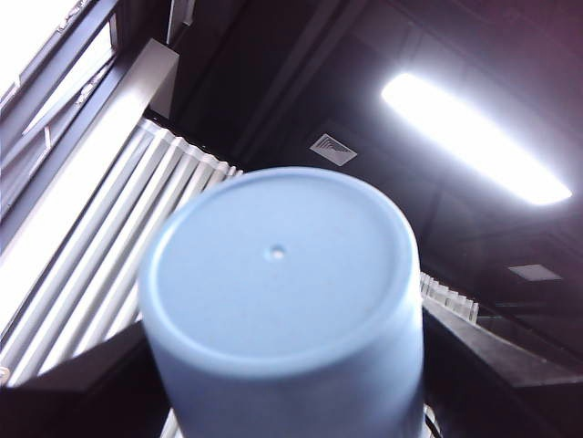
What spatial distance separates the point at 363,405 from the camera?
0.077 metres

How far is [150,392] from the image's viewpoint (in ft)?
0.329

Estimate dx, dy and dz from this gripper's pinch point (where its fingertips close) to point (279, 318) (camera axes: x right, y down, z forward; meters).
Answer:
(-0.003, -0.008, -0.055)

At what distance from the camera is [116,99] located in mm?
2420

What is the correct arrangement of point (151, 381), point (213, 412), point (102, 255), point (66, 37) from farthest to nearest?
point (102, 255) → point (66, 37) → point (151, 381) → point (213, 412)

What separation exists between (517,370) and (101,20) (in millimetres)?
2249

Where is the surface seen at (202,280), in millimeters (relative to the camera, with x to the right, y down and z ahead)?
(-19, 12, 84)

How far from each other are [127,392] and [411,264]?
6.6cm

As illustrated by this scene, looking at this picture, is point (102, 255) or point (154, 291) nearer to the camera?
point (154, 291)

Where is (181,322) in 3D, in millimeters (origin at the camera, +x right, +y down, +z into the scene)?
(-22, 19, 78)

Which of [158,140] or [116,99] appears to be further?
[158,140]

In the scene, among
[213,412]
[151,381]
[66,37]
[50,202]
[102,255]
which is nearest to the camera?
[213,412]

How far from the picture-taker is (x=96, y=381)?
0.080 metres

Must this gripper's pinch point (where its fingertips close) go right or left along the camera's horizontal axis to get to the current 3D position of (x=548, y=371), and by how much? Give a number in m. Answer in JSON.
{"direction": "right", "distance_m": 0.050}

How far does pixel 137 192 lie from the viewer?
2658 millimetres

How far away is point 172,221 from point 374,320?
5.0cm

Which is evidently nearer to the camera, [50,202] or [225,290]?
[225,290]

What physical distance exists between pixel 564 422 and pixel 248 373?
0.051m

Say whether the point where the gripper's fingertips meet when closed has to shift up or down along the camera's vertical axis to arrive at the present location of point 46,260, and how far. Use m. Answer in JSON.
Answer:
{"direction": "down", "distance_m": 0.203}

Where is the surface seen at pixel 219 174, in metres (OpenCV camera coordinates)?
(-0.549, -0.315, 2.902)

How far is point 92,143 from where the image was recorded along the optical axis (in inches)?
94.50

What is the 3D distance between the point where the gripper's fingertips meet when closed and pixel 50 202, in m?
2.633

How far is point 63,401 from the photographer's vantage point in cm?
7.0

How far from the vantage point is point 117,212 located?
2604 millimetres

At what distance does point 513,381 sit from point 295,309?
43 mm

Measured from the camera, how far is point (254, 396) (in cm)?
7.2
